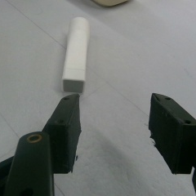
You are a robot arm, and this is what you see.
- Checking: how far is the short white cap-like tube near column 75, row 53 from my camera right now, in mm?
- 164mm
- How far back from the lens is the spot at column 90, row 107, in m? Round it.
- 0.16m
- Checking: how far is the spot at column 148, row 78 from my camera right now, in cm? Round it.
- 19cm
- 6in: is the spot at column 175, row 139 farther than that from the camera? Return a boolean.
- false
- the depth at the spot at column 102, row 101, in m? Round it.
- 0.16m
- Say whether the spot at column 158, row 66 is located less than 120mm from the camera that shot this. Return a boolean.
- false
